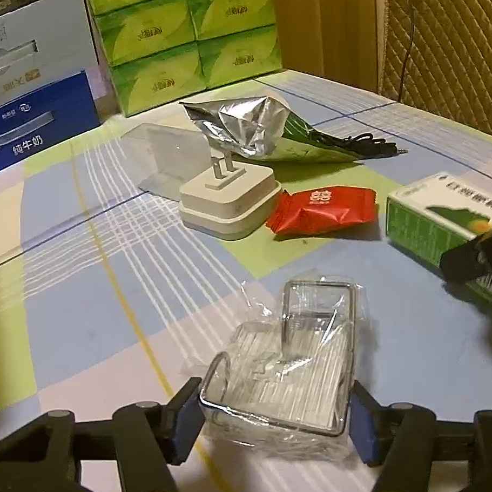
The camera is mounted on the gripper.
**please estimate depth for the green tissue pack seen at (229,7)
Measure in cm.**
48.6 cm

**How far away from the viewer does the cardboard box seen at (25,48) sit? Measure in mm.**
387 mm

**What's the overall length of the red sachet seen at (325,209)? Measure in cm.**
7.1 cm

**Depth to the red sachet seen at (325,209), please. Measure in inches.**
10.1 in

